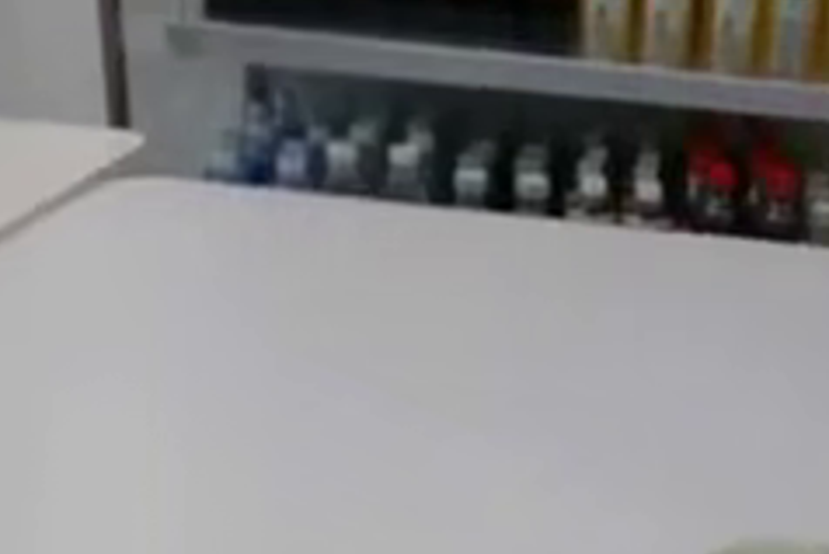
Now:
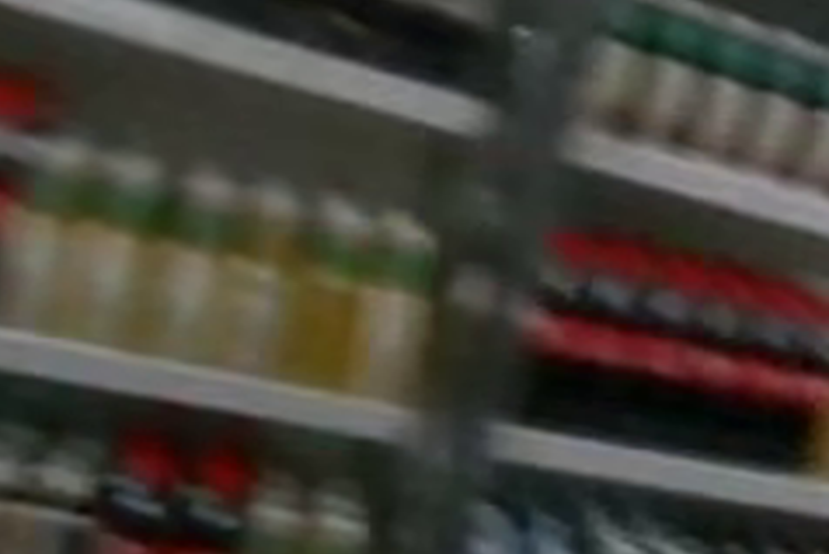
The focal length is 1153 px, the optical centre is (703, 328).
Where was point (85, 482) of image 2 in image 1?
[661, 191]
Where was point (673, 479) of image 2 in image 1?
out of view
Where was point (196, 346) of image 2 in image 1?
[748, 59]
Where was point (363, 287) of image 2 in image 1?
out of view
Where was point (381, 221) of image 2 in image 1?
out of view
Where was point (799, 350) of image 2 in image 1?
out of view
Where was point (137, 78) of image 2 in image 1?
out of view
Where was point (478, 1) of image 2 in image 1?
out of view
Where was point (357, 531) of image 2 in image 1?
out of view
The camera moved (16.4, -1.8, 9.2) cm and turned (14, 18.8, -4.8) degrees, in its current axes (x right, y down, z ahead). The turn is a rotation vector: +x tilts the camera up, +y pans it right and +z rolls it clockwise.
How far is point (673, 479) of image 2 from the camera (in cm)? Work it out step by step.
Match in image 1: out of view, so can't triangulate
Depth by eye ~ 141.5 cm
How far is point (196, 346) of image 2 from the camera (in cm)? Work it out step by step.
Match in image 1: (748, 59)
Lens distortion: small
Corrected for the turn = (748, 59) rotated by (-14, -18.8, 4.8) degrees = (374, 331)
Shift in x = 374 - 196 = 178 px
Pixels from centre = 374 - 703 = -329 px
Depth = (focal length * move right - pixels from centre * move ahead) / shift = (1153 * 16.4 - (-329) * 9.2) / 178 = (18909.2 - (-3026.8)) / 178 = 21936 / 178 = 123.2 cm
